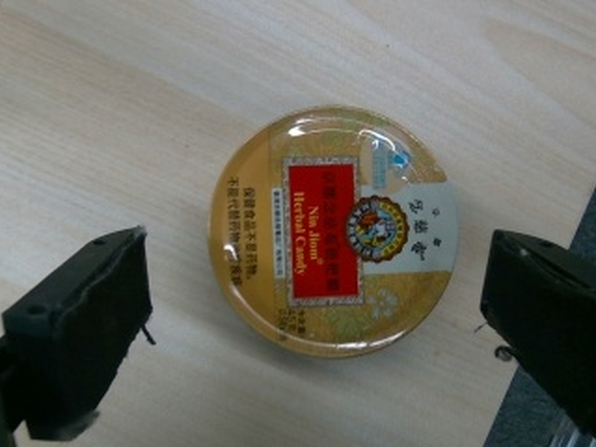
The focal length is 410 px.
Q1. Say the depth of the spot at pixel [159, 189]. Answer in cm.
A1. 13.0 cm.

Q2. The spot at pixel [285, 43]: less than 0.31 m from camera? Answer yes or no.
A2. Yes

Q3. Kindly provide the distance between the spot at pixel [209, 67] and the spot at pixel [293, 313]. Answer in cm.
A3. Around 8.4 cm, point to point.

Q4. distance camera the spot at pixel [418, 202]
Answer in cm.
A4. Estimated at 11.3 cm.

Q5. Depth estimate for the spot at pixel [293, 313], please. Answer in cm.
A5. About 10.8 cm from the camera.

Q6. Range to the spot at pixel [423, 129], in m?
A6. Depth: 0.138 m.

